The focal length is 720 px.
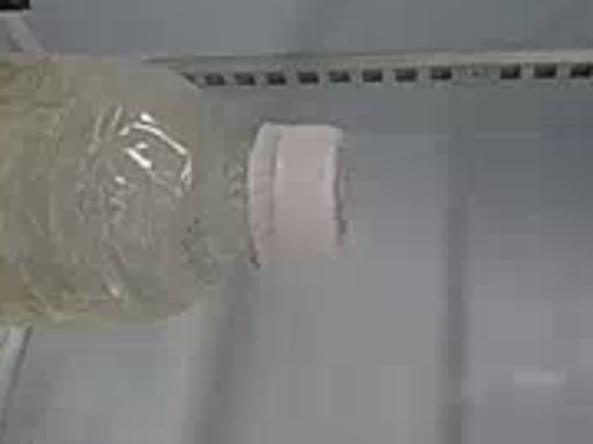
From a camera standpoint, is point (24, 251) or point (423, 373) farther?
point (423, 373)

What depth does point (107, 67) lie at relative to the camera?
148 millimetres

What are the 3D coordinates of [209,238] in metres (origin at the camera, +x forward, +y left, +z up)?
(0.143, 0.017, -0.003)

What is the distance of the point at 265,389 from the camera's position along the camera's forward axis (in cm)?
28.9

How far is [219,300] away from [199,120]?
17.3 cm

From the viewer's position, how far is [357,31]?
0.941 ft

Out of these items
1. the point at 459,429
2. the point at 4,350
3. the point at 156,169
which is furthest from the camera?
the point at 4,350

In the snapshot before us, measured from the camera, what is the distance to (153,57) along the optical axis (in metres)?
0.316

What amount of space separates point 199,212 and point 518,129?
216 mm

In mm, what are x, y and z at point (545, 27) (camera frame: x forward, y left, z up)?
(274, -95, 74)

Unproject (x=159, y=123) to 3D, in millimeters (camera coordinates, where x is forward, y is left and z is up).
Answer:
(139, 26, 19)

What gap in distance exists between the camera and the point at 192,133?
0.141 metres

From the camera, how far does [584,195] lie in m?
0.304

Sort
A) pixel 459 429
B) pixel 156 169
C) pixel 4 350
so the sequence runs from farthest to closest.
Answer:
pixel 4 350
pixel 459 429
pixel 156 169

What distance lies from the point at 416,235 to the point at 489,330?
0.051 metres

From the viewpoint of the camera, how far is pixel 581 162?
0.310 metres

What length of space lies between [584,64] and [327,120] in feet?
0.365

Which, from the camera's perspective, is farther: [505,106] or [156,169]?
[505,106]

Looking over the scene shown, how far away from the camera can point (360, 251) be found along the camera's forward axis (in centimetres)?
30.9

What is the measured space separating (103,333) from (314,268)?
0.313 ft

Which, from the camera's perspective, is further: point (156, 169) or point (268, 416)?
point (268, 416)

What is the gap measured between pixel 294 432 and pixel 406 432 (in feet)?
0.143

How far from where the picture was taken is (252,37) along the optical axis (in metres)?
0.298
